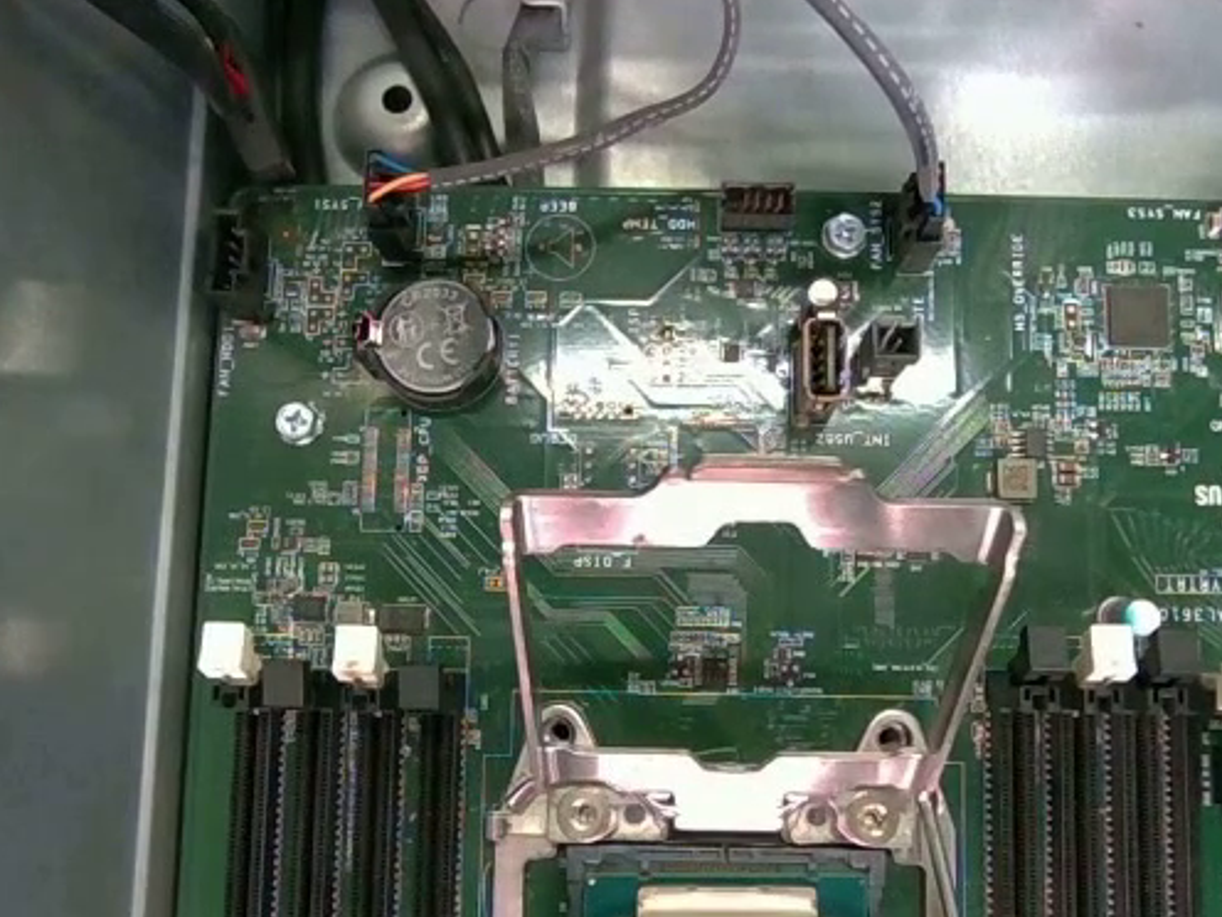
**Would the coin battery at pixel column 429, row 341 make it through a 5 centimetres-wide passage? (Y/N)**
Y.

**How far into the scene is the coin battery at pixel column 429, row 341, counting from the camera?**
The camera is 16.5 centimetres from the coin battery at pixel column 429, row 341.

